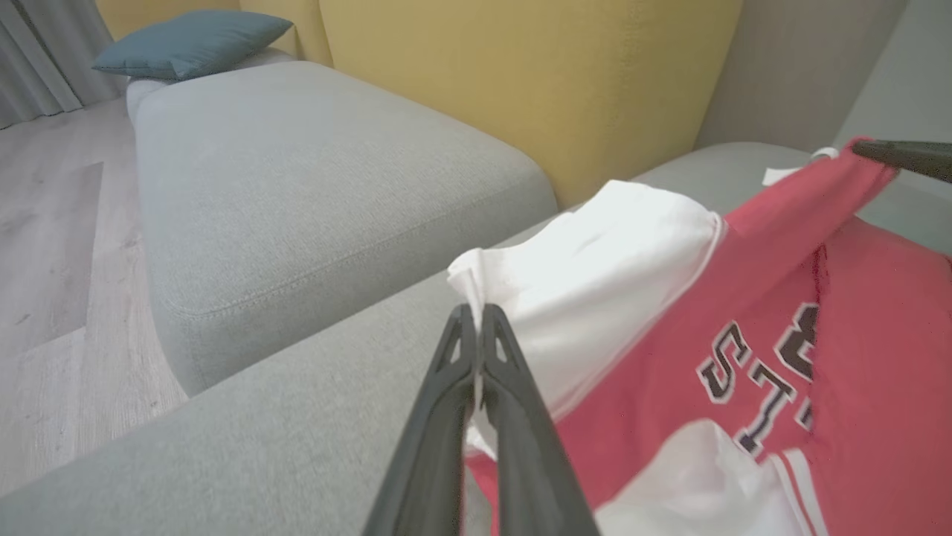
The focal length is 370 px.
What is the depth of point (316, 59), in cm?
128.2
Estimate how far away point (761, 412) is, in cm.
19.9
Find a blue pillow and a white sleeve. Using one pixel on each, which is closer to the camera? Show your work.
Blue pillow: at (194, 40), depth ~ 106.5 cm
White sleeve: at (595, 261), depth ~ 15.0 cm
Comparison: 15.0 < 106.5
Answer: white sleeve
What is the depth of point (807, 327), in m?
0.240
